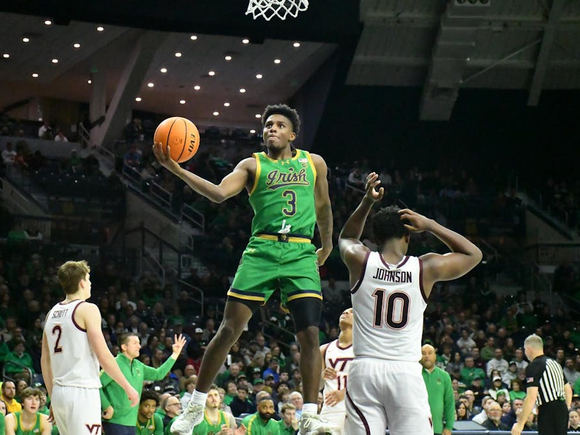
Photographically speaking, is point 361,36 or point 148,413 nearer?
point 148,413

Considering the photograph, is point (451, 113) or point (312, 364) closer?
point (312, 364)

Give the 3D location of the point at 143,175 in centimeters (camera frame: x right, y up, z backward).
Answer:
(-414, 120, -2549)

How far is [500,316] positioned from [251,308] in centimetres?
1671

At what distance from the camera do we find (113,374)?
649cm

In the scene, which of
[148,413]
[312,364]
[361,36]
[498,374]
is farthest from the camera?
[361,36]

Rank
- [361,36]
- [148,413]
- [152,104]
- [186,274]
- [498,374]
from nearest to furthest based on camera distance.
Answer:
[148,413] → [498,374] → [186,274] → [361,36] → [152,104]

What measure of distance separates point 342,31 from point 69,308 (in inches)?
764

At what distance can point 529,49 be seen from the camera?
27.6 meters

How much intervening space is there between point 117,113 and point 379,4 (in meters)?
8.76

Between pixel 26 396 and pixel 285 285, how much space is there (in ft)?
15.9

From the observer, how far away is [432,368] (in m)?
10.8

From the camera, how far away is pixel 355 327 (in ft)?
19.8

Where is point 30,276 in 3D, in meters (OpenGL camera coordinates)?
(-5.36, -1.21, -18.68)

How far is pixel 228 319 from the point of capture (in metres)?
6.51

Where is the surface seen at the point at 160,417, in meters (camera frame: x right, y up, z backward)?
(-1.62, -2.49, -11.28)

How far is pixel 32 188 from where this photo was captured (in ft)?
74.5

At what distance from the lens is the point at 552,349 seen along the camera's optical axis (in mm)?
20424

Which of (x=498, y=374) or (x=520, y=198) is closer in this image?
(x=498, y=374)

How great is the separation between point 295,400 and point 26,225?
10757 millimetres

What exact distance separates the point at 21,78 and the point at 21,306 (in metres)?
15.4

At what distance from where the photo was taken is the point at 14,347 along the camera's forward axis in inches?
616

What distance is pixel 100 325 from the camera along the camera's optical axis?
6.62 m
